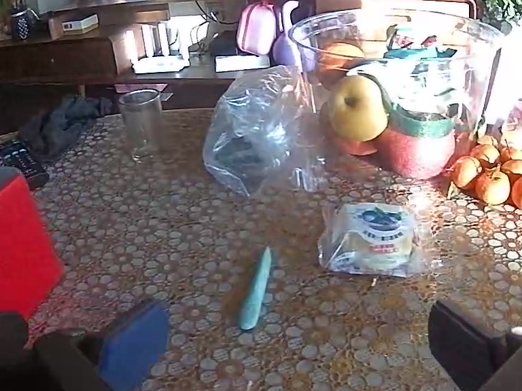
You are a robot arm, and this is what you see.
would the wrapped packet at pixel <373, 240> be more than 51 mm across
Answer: Yep.
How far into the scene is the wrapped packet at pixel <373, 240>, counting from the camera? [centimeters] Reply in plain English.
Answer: The wrapped packet at pixel <373, 240> appears at a camera distance of 38.5 cm.
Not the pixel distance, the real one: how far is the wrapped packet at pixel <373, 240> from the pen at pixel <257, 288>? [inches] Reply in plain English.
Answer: The pen at pixel <257, 288> lies at a distance from the wrapped packet at pixel <373, 240> of about 3.8 in.
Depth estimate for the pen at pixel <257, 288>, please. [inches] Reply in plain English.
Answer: Looking through the camera, the pen at pixel <257, 288> is about 15.3 in away.
